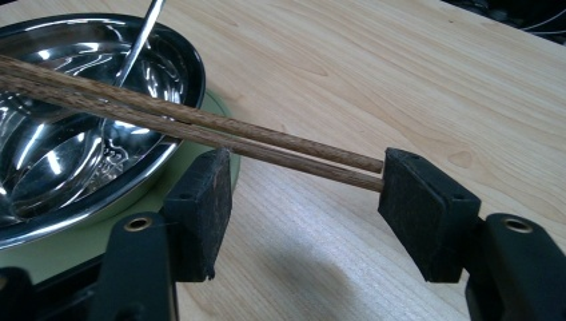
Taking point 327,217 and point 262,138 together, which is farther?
point 327,217

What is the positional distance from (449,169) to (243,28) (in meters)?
0.192

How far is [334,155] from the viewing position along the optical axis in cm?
9.2

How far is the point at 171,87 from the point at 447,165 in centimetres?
15.7

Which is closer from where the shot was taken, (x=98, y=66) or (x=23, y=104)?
(x=23, y=104)

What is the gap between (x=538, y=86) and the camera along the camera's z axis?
0.679 ft

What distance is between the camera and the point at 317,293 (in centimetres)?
12.3

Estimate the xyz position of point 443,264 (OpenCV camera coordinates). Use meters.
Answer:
(0.041, 0.026, 0.072)

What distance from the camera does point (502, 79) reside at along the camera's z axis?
21.0 centimetres

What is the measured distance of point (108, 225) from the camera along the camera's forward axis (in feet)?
0.442

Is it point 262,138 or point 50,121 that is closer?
point 262,138

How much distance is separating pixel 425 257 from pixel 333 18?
0.239m

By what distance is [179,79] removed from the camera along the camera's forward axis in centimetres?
14.1

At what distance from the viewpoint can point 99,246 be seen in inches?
5.09

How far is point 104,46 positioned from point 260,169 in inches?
4.38

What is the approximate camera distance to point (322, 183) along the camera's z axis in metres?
0.156

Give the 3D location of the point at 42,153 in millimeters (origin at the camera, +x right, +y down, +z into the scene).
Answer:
(-116, -4, 139)
